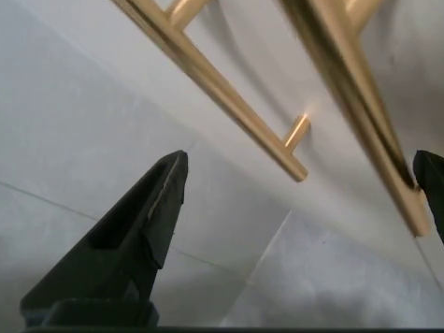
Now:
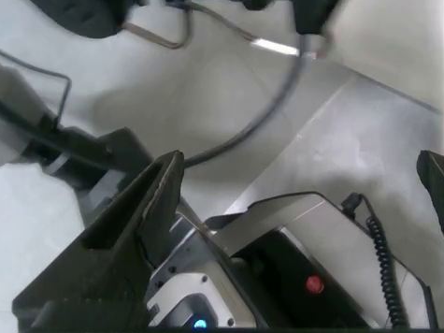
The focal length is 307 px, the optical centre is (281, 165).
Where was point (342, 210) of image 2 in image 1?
out of view
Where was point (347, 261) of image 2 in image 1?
out of view
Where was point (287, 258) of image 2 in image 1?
out of view
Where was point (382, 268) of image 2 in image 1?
out of view
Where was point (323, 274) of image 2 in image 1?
out of view
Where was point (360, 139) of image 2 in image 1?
[315, 283]
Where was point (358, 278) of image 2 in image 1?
out of view
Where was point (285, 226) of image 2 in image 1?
out of view
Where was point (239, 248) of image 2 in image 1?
out of view
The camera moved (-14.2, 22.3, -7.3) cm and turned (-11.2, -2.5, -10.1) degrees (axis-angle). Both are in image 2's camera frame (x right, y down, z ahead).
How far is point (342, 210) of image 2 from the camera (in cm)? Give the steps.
Same point in image 1: out of view, so can't triangulate
Estimated depth ≈ 79.2 cm
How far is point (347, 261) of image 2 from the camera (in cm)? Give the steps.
Same point in image 1: out of view, so can't triangulate
Estimated depth ≈ 72.2 cm
